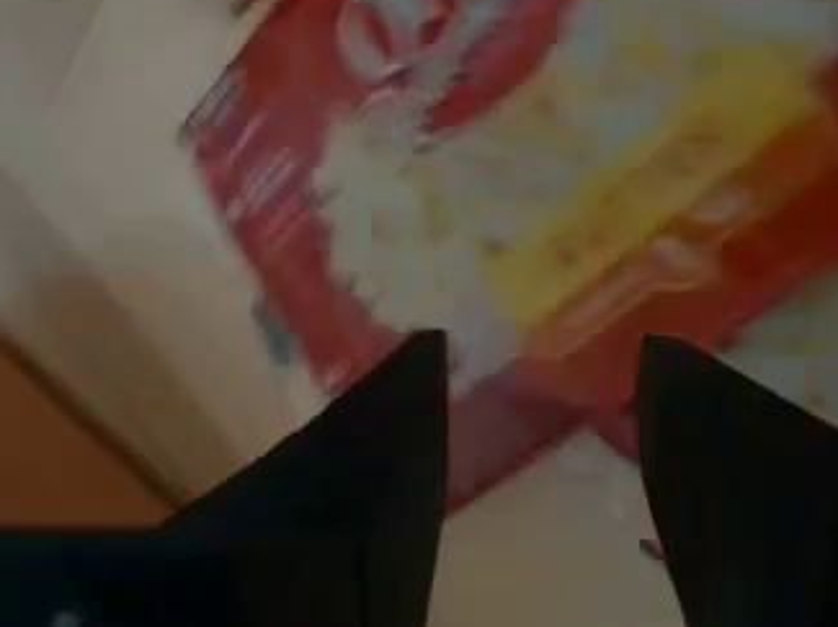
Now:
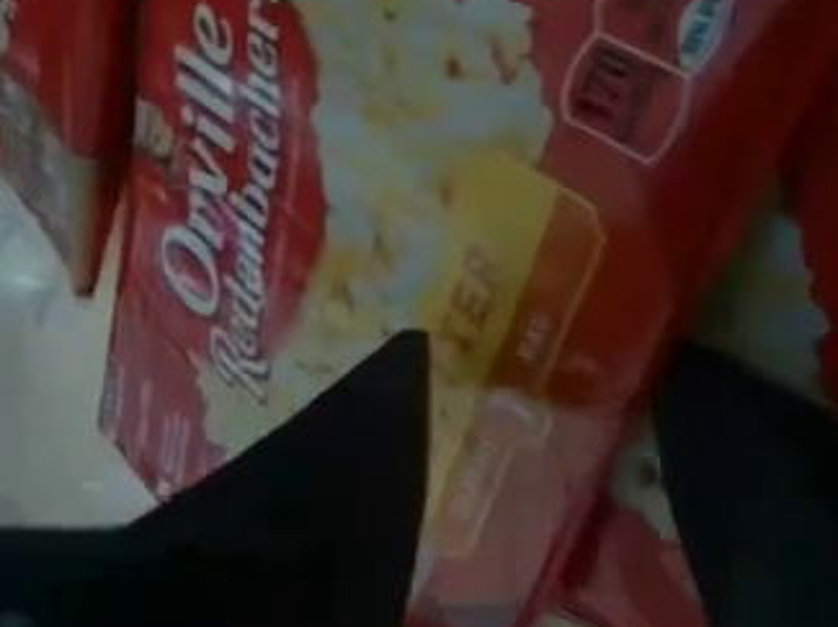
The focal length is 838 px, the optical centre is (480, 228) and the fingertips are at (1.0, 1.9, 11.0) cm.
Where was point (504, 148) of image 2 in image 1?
[780, 51]
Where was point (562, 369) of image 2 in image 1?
[741, 239]
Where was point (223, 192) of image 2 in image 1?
out of view
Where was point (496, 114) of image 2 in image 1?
[793, 20]
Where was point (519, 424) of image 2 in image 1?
[671, 271]
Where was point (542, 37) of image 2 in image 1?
out of view
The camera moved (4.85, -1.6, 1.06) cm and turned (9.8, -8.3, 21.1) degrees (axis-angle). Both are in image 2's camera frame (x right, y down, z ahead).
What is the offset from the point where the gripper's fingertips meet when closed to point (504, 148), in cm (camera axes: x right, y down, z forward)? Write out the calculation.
Same point in image 1: (780, 51)
Lens distortion: small
Without the rotation = (780, 51) rotated by (-9.8, 8.3, -21.1) degrees = (848, 68)
Parallax in x = 848 - 504 = 344 px
Pixels from centre = 848 - 480 = 368 px
Depth = (focal length * move right - pixels from centre * move ahead) / parallax = (838 * 4.85 - 368 * 1.06) / 344 = (4064.3 - 390.08) / 344 = 3674.22 / 344 = 10.7 cm
Right of the camera = (x - centre x) * depth / focal length = (504 - 480) * 10.7 / 838 = 0.3 cm
Down from the camera = (y - centre y) * depth / focal length = (148 - 228) * 10.7 / 838 = -1.0 cm
Offset = (right, down, depth) - fingertips = (0.3, -1.0, 10.7) - (1.0, 1.9, 11.0) = (-0.7, -2.9, -0.3) cm
Between the fingers? no
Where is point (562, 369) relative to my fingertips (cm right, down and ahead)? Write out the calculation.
Same point in image 1: (741, 239)
Lens distortion: small
Without the rotation = (741, 239) rotated by (-9.8, 8.3, -21.1) degrees = (894, 261)
Parallax in x = 894 - 562 = 332 px
Pixels from centre = 894 - 480 = 414 px
Depth = (focal length * move right - pixels from centre * move ahead) / parallax = (838 * 4.85 - 414 * 1.06) / 332 = (4064.3 - 438.84) / 332 = 3625.46 / 332 = 10.9 cm
Right of the camera = (x - centre x) * depth / focal length = (562 - 480) * 10.9 / 838 = 1.1 cm
Down from the camera = (y - centre y) * depth / focal length = (369 - 228) * 10.9 / 838 = 1.8 cm
Offset = (right, down, depth) - fingertips = (1.1, 1.8, 10.9) - (1.0, 1.9, 11.0) = (0.1, -0.1, -0.1) cm
Between the fingers? yes
